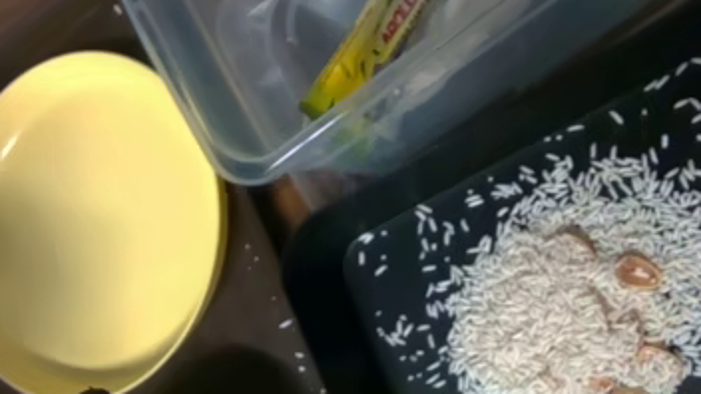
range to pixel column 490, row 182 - 28.4 centimeters
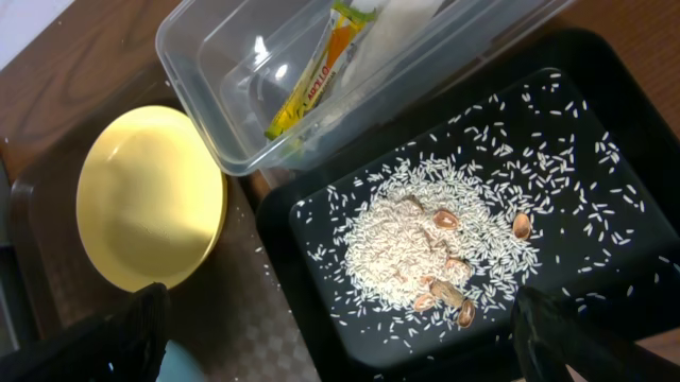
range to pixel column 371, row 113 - 25.0 centimeters
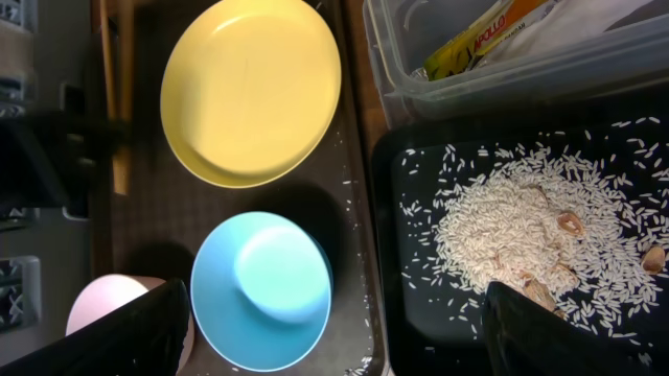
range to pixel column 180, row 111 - 33.8 centimeters
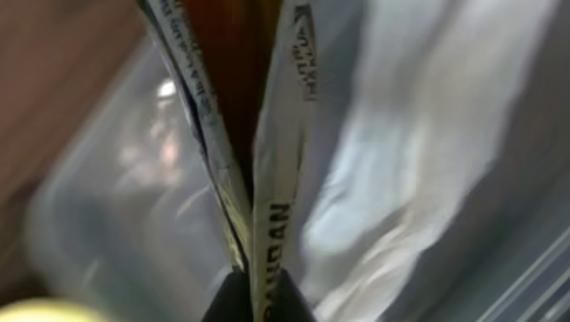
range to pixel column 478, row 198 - 22.0 centimeters
